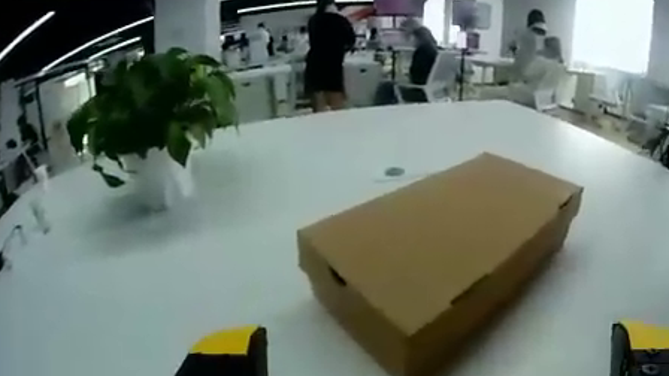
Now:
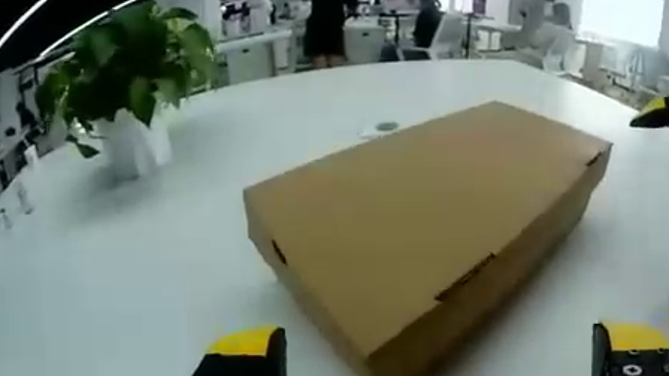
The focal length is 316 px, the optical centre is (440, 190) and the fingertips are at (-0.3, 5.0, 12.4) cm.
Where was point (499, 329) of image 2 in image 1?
[495, 331]
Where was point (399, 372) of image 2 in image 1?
[422, 360]
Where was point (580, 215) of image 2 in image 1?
[560, 243]
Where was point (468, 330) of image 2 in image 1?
[470, 332]
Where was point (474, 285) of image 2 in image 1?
[475, 296]
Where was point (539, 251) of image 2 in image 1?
[524, 272]
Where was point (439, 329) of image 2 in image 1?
[451, 328]
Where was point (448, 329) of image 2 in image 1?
[458, 327]
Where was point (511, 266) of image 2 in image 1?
[502, 282]
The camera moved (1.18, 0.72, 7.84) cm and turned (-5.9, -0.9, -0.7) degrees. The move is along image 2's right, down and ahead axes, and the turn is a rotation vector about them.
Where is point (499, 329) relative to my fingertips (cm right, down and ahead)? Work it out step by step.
Match in image 1: (495, 331)
Lens distortion: too large to triangulate
Depth by eye ~ 21.5 cm
Right of the camera ~ 4.4 cm
Down from the camera ~ 10.3 cm
Offset = (right, down, depth) - fingertips = (4.4, 10.3, 21.5) - (-0.3, 5.0, 12.4) = (4.7, 5.3, 9.1) cm
Between the fingers? no
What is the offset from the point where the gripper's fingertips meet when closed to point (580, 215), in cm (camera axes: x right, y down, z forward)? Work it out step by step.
Match in image 1: (560, 243)
Lens distortion: too large to triangulate
Depth by eye ~ 31.4 cm
Right of the camera ~ 15.0 cm
Down from the camera ~ 2.7 cm
Offset = (right, down, depth) - fingertips = (15.0, 2.7, 31.4) - (-0.3, 5.0, 12.4) = (15.3, -2.3, 19.0) cm
Between the fingers? no
